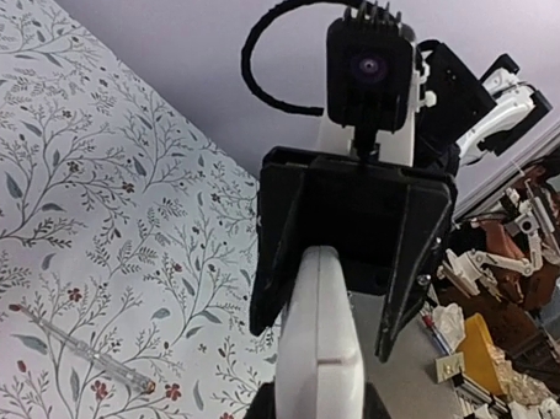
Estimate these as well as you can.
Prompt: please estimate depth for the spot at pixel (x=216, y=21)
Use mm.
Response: Close to 679 millimeters.

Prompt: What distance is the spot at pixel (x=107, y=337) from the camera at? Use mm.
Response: Around 339 millimeters.

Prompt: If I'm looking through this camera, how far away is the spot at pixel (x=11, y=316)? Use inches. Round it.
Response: 11 inches, roughly.

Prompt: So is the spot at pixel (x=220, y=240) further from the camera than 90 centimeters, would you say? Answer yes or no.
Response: no

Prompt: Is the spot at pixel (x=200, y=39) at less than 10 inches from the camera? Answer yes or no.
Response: no

